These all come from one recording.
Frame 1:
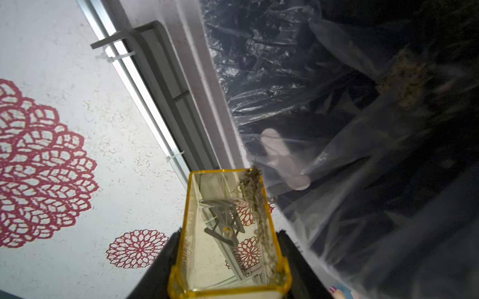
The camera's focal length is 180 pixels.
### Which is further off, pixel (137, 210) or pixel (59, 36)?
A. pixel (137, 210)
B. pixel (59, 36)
A

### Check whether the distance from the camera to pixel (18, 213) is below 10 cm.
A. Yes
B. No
B

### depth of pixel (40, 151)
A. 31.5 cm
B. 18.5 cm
A

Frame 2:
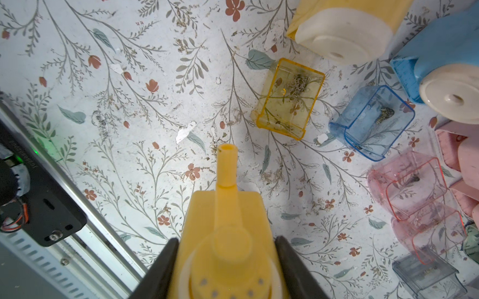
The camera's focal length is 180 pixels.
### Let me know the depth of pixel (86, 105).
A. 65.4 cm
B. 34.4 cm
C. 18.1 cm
C

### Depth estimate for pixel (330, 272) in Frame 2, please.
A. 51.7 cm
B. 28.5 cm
B

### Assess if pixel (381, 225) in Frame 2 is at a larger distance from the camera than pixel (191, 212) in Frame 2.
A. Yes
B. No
A

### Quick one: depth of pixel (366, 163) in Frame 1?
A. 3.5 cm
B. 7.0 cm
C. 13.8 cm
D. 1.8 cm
C

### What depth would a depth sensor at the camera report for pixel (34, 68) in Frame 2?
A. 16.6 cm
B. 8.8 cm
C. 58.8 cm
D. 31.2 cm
A

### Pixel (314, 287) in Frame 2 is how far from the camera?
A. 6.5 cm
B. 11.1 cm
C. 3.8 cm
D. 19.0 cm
A

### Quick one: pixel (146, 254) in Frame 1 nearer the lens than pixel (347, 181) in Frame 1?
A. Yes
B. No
B

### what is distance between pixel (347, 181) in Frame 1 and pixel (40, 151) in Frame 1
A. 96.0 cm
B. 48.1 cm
B

